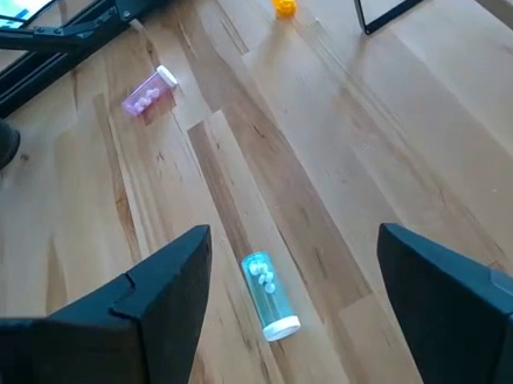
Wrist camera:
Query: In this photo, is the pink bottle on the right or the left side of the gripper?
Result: Left.
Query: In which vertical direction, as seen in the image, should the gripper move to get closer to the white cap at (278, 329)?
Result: Down.
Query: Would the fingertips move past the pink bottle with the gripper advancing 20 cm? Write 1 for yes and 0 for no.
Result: 0
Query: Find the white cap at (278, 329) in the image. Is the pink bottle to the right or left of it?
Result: Left.
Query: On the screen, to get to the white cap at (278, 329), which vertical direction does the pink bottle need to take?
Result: Down.
